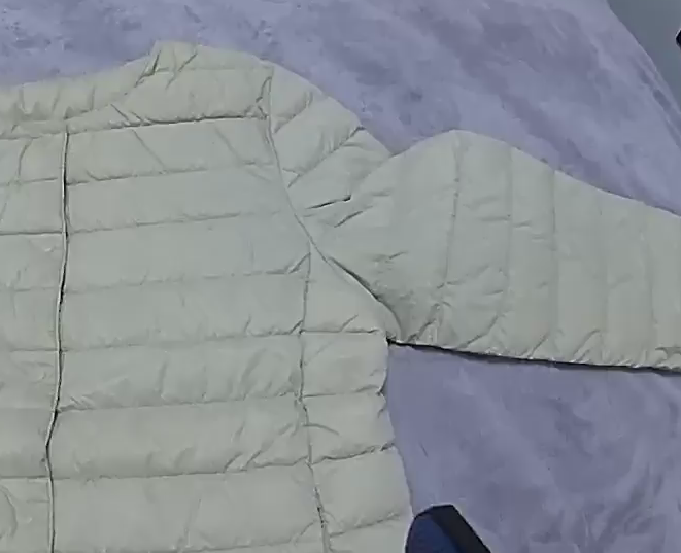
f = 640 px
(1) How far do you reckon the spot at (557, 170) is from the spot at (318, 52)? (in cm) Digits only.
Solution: 22
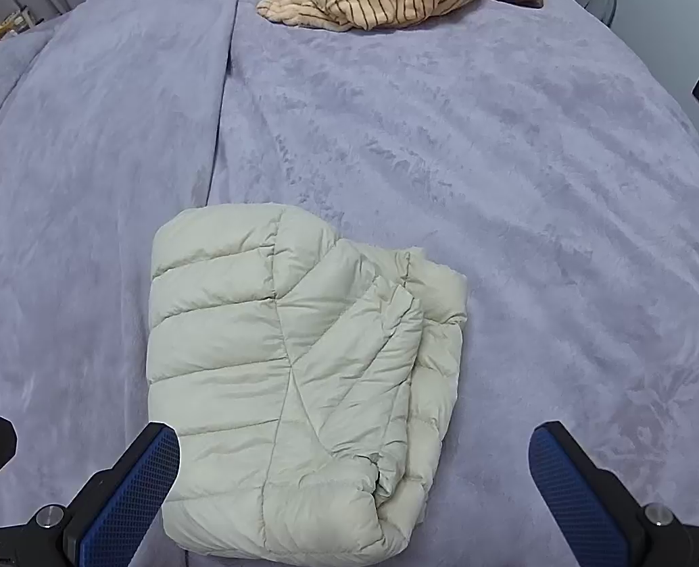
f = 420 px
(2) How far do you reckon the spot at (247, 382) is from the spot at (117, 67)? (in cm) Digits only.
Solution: 71
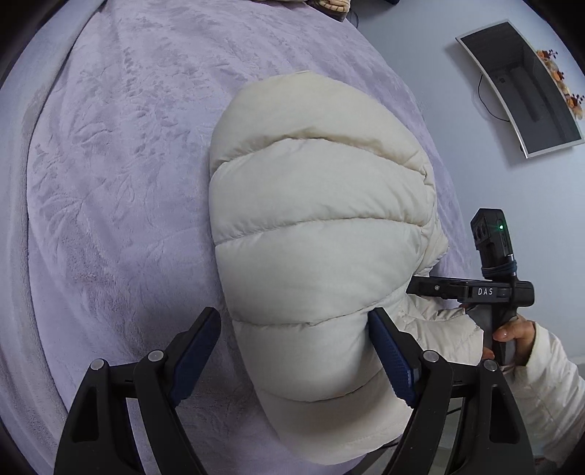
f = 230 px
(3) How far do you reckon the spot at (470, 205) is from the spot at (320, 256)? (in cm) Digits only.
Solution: 119
